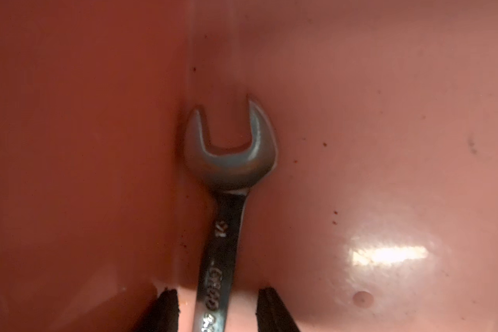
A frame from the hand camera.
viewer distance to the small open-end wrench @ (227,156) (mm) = 81
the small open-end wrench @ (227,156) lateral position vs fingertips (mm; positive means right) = 3
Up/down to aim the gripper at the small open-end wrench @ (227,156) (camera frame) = up
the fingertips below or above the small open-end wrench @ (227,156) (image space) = below
